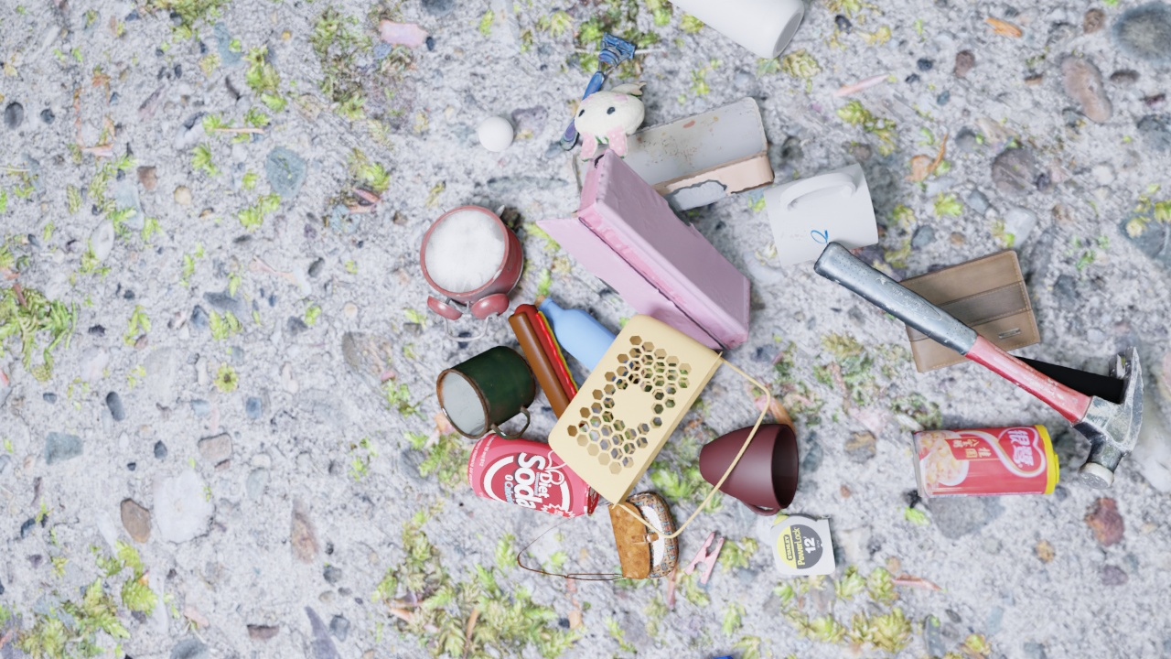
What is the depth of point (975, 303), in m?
0.835
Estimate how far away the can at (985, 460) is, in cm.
82.5
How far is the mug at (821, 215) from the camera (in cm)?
84.2
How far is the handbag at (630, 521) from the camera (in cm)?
95.0
